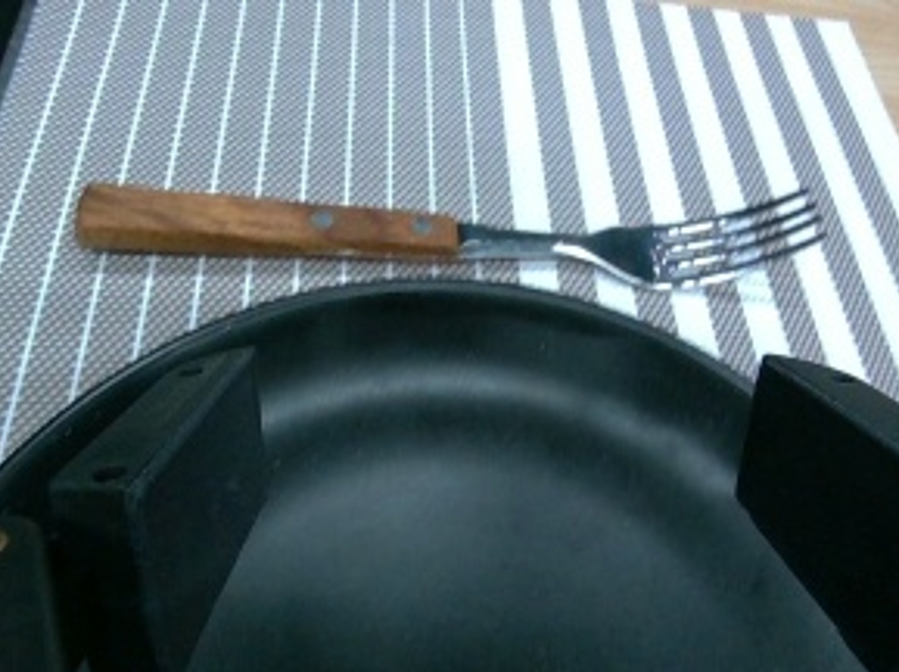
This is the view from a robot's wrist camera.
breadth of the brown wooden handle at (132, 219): 1.4 centimetres
